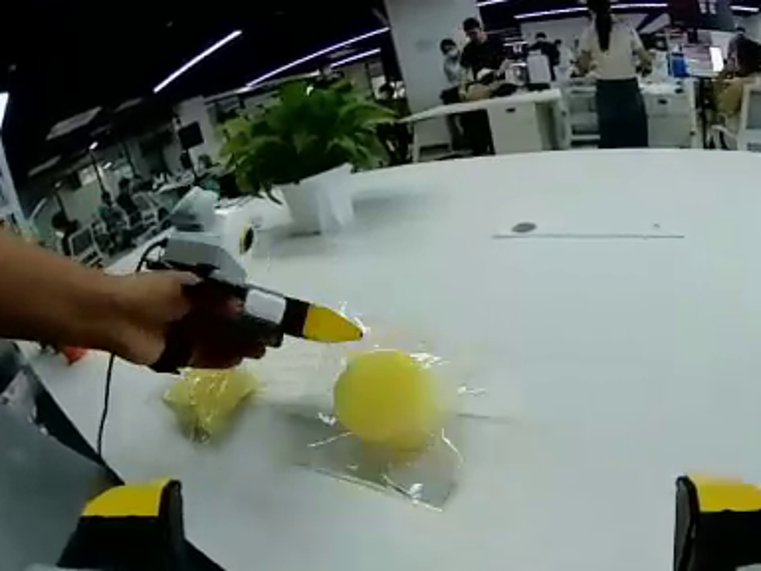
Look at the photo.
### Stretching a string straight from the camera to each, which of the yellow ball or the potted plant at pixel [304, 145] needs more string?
The potted plant

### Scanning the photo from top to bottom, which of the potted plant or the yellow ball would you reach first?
The potted plant

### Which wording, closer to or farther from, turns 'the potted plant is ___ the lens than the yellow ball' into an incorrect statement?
Closer to

